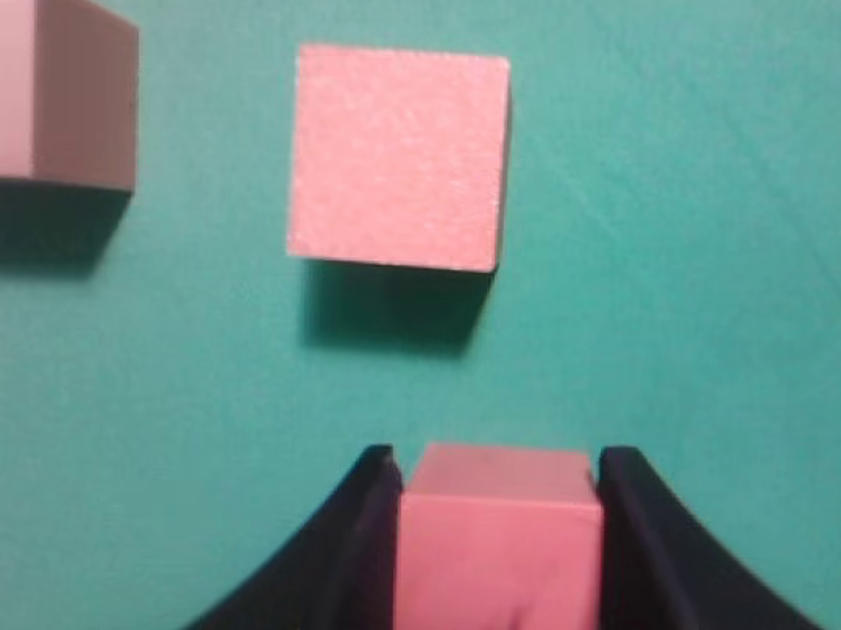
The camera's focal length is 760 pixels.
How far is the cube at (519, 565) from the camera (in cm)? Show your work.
Real span ≈ 2.7 cm
Edge pixels: (397, 560), (601, 570)
Apparent span = sqrt((601 - 397)^2 + (570 - 560)^2) = 204 px
Depth = focal length * real span / apparent span = 760 * 2.7 / 204 = 10.1 cm
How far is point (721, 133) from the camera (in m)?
0.140
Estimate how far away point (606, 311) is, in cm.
14.1
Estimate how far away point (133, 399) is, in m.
0.142
